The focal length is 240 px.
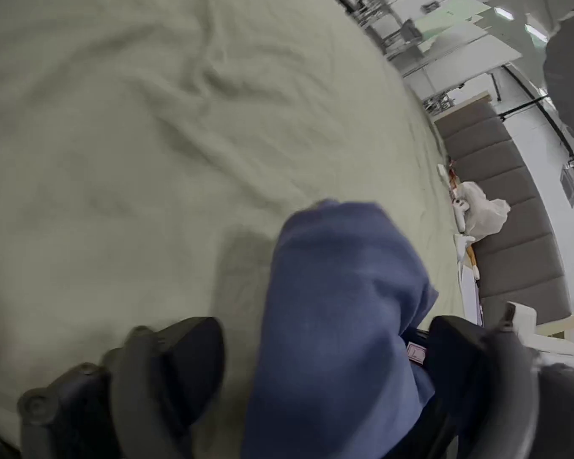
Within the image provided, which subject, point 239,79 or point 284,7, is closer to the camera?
point 239,79

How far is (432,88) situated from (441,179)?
2.517 metres

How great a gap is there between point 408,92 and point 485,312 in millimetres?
942

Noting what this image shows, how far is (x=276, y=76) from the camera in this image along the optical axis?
20.1cm

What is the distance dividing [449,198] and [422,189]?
33.9 cm

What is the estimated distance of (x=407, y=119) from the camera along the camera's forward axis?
0.571 metres

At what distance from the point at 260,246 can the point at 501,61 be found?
317.7 cm

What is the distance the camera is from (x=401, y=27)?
100.11 inches

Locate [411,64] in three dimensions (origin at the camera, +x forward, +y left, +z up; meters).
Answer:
(2.722, -1.825, 2.545)

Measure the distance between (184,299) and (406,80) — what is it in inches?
149.12

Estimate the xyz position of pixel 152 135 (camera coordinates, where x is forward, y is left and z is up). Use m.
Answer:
(0.110, 0.074, 0.047)

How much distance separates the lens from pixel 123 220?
0.308 ft

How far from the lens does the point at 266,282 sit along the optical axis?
0.138 metres

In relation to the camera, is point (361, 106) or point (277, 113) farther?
point (361, 106)

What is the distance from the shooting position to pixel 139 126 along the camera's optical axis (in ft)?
0.347

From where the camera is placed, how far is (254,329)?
12.4 centimetres

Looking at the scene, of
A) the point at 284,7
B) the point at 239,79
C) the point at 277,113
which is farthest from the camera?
the point at 284,7

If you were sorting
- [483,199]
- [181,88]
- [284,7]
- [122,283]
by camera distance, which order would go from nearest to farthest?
[122,283], [181,88], [284,7], [483,199]

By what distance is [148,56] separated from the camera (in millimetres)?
113

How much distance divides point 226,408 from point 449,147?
49.77 inches

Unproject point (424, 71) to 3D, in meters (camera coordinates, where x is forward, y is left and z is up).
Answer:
(2.440, -1.833, 2.202)

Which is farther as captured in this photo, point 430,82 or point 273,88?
point 430,82

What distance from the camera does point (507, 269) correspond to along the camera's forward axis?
1.989 feet
